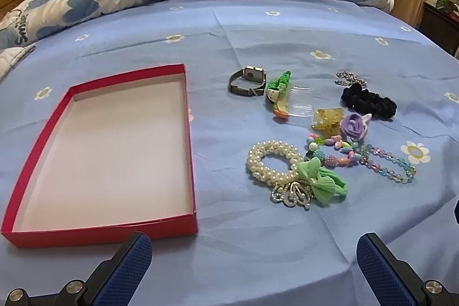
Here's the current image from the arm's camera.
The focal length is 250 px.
The cloud-print quilt @ <71, 3> and the black scrunchie @ <357, 99> sit about 99.2 cm from each other.
The depth at the black scrunchie is 33.4 cm.
Seen from the camera, the watch lies at a depth of 37.8 cm.
The cloud-print quilt @ <71, 3> has a depth from the camera of 56.7 cm.
In reality, the watch is 5.9 cm wide.
